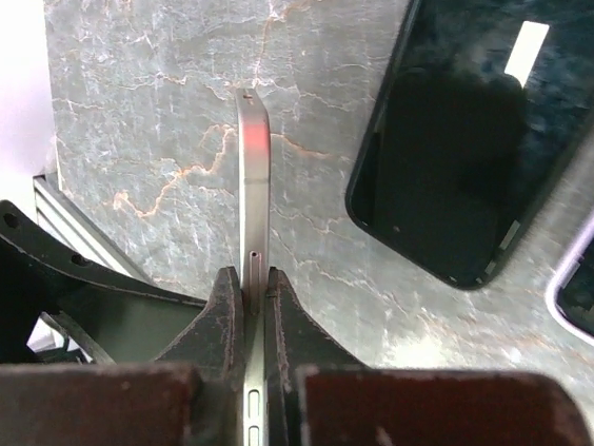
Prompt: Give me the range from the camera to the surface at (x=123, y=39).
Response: 0.333 meters.

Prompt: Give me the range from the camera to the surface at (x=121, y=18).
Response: 0.327 meters.

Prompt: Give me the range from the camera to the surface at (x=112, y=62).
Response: 0.353 meters.

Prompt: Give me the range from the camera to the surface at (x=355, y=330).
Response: 0.255 meters.

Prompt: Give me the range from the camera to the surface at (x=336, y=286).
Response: 0.255 meters.

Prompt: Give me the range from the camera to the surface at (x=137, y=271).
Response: 0.424 meters.

